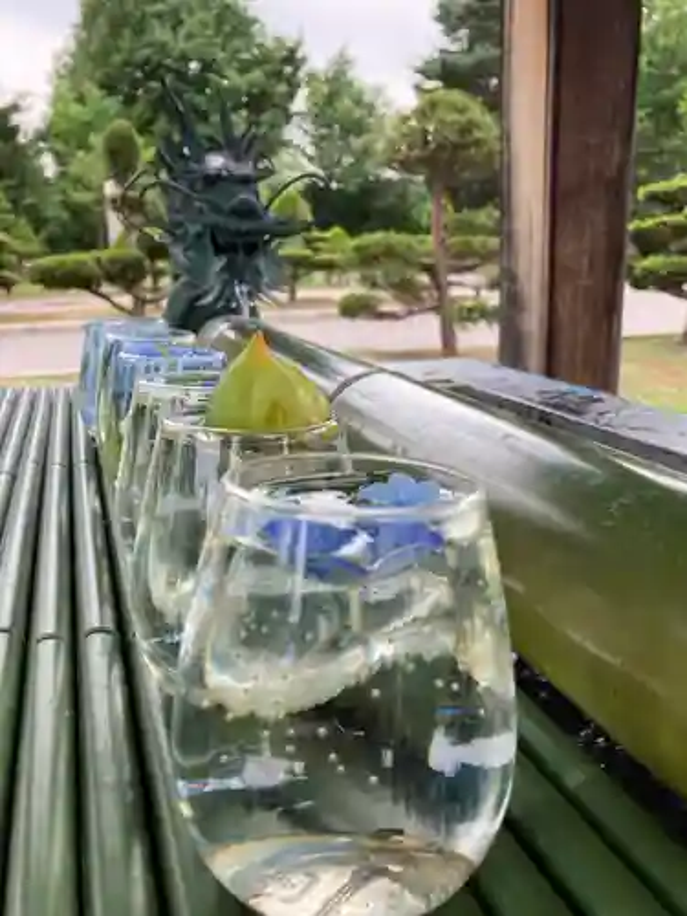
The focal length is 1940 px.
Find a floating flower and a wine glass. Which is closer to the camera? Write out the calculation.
Floating flower: pixel (359, 537), depth ≈ 61.5 cm
Wine glass: pixel (189, 517), depth ≈ 72.4 cm
Comparison: 61.5 < 72.4
Closer to the camera: floating flower
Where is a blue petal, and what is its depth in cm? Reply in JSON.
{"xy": [305, 539], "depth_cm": 61.6}
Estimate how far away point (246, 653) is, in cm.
62.5
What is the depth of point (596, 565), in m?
0.725
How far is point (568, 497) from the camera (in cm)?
75.6
